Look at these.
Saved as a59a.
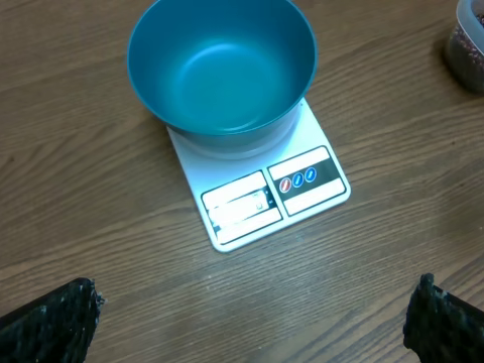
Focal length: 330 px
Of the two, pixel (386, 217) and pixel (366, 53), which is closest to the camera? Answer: pixel (386, 217)
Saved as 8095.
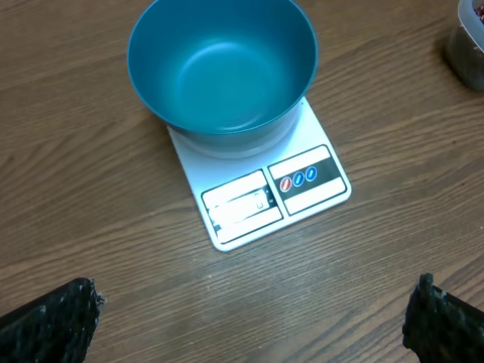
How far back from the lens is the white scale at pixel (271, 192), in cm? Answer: 32.9 centimeters
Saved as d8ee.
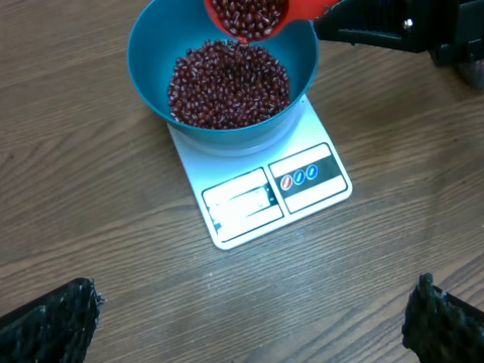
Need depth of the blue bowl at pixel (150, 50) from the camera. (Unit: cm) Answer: 31.1 centimeters
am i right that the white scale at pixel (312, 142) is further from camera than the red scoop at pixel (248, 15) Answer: yes
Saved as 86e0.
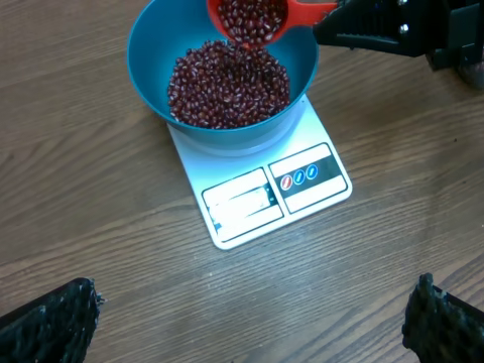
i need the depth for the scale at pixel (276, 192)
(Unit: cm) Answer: 32.8 centimeters
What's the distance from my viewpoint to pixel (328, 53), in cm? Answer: 40.5 centimeters
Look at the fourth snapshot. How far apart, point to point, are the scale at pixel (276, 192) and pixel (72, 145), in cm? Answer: 23.2 centimeters
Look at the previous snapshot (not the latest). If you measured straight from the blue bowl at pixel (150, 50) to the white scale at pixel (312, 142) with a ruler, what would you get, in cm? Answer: 18.1 centimeters
